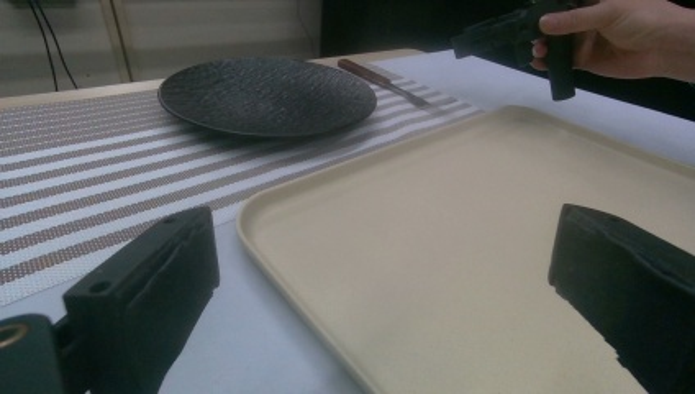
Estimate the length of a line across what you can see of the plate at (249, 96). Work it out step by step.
Actual size ≈ 20.4 cm
Edges: (159, 96), (374, 96)
Size in the image = 374 − 159 = 215 px
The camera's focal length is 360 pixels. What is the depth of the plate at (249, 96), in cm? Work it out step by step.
Depth = focal length × actual size ÷ size in the image = 360 × 20.4 ÷ 215 = 34.2 cm
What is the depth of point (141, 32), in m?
1.296
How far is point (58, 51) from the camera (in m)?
1.122
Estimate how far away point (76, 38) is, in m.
1.156
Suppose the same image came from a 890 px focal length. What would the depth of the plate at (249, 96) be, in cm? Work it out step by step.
Depth = focal length × actual size ÷ size in the image = 890 × 20.4 ÷ 215 = 84.4 cm
